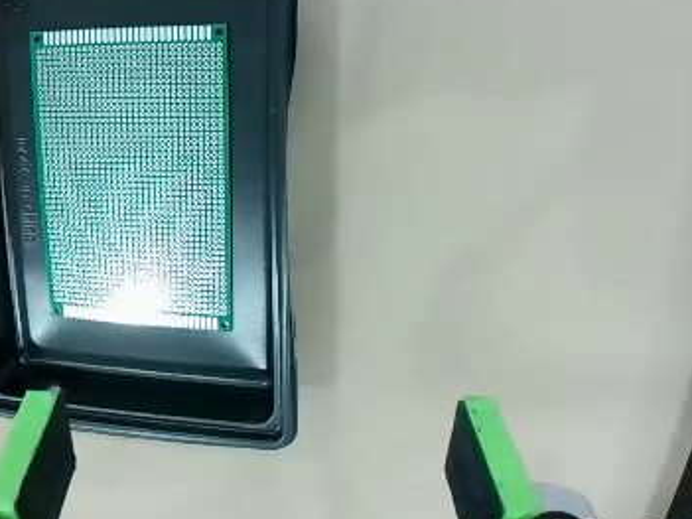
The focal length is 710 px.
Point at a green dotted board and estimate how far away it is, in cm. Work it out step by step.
Position in the image: (129, 97)
Edge pixels: (128, 29), (138, 323)
Span in the image = sqrt((138 - 128)^2 + (323 - 29)^2) = 294 px
Real span ≈ 11.8 cm
Distance = focal length * real span / span in the image = 710 * 11.8 / 294 = 28.5 cm
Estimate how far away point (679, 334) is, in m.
0.243
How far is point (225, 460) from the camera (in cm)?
29.8
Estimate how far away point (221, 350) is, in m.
0.283
